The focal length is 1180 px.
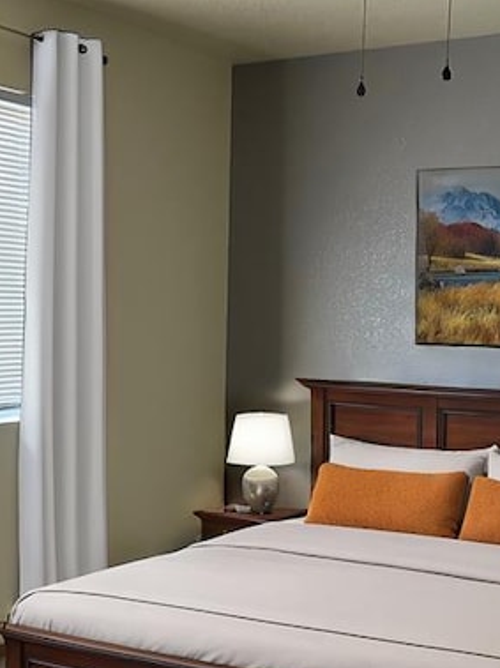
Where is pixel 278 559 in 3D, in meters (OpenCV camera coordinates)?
(0.10, 0.81, 4.20)

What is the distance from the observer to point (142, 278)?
18.2 ft

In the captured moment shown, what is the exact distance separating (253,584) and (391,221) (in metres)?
2.44

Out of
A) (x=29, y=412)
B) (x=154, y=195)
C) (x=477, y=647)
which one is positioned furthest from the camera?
(x=154, y=195)

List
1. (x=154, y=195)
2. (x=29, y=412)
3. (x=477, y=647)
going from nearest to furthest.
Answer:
(x=477, y=647) < (x=29, y=412) < (x=154, y=195)

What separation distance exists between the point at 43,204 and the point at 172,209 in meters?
1.04

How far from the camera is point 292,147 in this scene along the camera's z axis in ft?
19.7

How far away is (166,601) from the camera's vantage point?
3.55 meters

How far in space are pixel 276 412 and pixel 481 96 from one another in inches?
71.7

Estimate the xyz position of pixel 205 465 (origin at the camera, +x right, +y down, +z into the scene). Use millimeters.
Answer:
(-227, 679, 6071)

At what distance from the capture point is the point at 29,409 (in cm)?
477

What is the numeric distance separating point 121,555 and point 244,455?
0.75 metres

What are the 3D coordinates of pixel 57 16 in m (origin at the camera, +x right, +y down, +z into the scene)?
(-0.80, -1.31, 5.03)

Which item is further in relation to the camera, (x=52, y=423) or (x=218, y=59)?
(x=218, y=59)

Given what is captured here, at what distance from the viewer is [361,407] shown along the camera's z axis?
569 centimetres

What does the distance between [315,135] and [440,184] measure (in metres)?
0.74

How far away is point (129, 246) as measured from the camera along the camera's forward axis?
547 centimetres

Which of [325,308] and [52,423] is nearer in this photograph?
[52,423]

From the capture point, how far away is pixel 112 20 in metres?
5.33

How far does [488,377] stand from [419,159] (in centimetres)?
107

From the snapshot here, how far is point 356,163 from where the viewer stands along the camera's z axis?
19.0 feet

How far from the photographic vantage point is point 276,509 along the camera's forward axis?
5839mm
